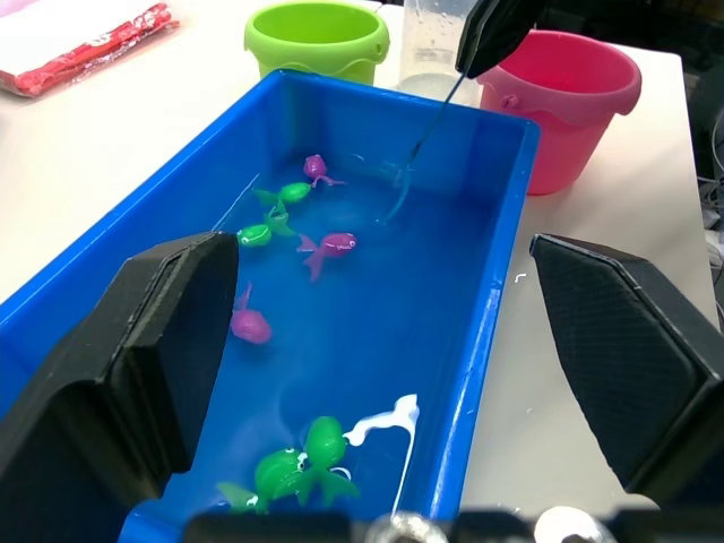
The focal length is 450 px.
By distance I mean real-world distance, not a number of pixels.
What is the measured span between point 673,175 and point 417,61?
0.249m

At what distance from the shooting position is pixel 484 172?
11.82 inches

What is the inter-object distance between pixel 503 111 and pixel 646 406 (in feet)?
0.903

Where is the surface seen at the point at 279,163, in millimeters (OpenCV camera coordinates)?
(-60, -82, 334)

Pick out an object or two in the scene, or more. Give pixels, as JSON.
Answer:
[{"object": "clear cup", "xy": [436, 43]}]

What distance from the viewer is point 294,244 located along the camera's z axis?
0.290 metres

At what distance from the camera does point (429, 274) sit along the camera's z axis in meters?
0.273

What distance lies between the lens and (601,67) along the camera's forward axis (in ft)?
1.110

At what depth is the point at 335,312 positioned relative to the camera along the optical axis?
25.2cm

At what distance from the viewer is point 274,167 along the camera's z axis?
329 mm

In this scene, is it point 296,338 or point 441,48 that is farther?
point 441,48

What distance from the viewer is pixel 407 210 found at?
12.31 inches

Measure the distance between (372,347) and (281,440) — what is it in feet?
0.216

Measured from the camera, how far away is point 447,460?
142 millimetres

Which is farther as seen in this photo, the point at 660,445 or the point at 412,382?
the point at 412,382

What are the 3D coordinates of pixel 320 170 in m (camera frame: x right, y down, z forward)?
(-0.029, -0.076, 0.333)

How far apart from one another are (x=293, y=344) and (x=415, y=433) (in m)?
0.078
